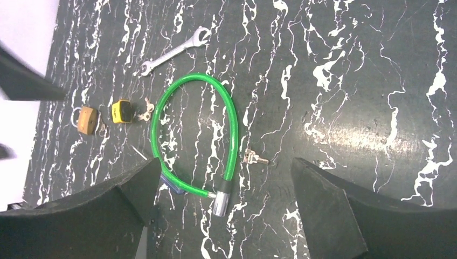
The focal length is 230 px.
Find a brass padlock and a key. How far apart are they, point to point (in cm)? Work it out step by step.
Brass padlock: pixel (86, 120), depth ≈ 57.8 cm
Key: pixel (149, 108), depth ≈ 49.1 cm
Offset across the image ≈ 18.9 cm
Depth offset = 57.8 - 49.1 = 8.7 cm
Straight-line distance = √(offset across the image² + depth offset²) = √(18.9² + 8.7²) = 20.8 cm
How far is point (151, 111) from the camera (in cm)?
48.8
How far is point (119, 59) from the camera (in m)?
0.566
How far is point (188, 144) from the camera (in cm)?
43.3
